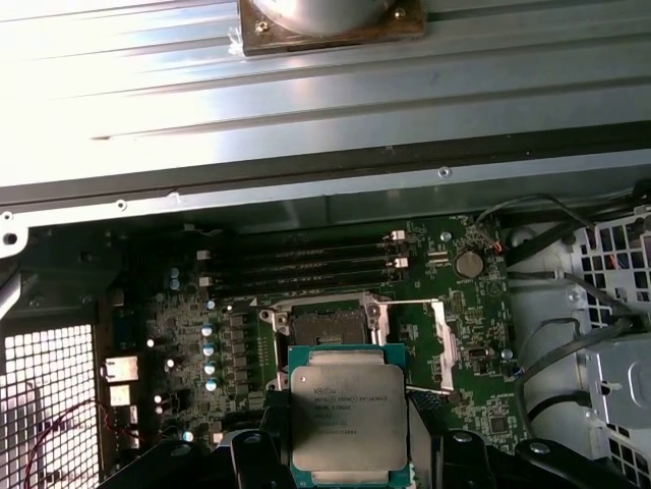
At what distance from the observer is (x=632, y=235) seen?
0.261 metres

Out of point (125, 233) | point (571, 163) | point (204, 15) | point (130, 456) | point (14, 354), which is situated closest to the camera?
point (571, 163)

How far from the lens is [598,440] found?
1.016 ft

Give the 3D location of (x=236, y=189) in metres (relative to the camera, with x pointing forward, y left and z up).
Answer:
(0.171, 0.038, 0.025)

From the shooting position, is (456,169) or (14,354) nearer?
(456,169)

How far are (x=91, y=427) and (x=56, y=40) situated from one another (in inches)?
12.67

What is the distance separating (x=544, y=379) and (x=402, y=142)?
220 millimetres

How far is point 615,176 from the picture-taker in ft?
0.790

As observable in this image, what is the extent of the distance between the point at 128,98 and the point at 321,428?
323 mm

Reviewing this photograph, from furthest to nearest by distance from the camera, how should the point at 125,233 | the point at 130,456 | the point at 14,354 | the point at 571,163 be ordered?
the point at 130,456
the point at 125,233
the point at 14,354
the point at 571,163

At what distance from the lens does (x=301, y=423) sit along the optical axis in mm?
146

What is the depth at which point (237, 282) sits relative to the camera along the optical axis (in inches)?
12.39

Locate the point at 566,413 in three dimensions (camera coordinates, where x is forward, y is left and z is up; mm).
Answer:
(310, -188, -127)

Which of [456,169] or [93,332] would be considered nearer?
[456,169]

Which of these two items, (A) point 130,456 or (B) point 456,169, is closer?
(B) point 456,169

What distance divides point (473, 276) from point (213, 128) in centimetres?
24.2

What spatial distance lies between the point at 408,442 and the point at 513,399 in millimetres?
201

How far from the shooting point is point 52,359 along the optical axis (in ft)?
0.778

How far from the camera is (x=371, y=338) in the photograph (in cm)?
30.4

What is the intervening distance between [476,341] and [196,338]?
21.6cm

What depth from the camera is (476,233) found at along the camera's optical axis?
0.315 m

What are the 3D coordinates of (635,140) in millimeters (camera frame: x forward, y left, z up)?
(169, -132, 46)

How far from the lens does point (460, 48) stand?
332 millimetres
